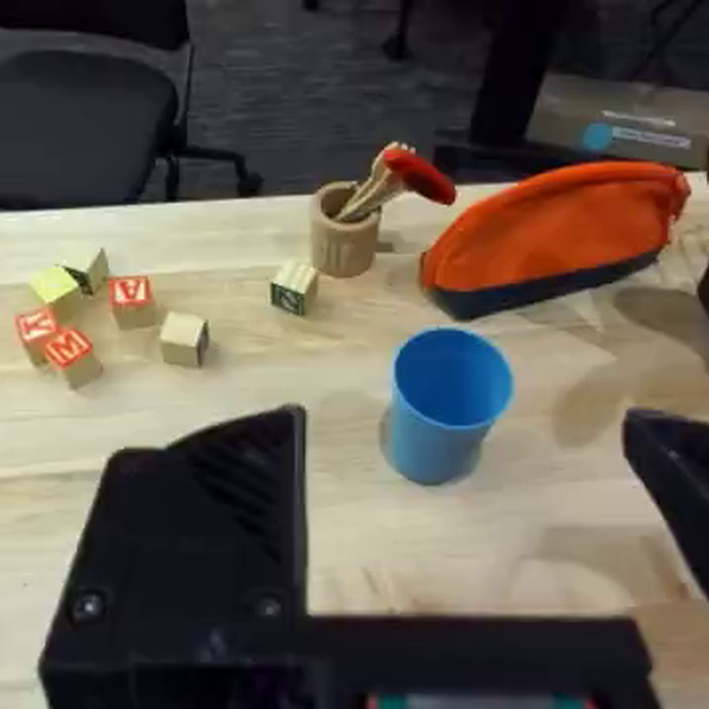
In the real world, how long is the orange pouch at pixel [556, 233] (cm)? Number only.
23.2
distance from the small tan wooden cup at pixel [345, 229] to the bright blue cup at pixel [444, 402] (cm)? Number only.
16.5
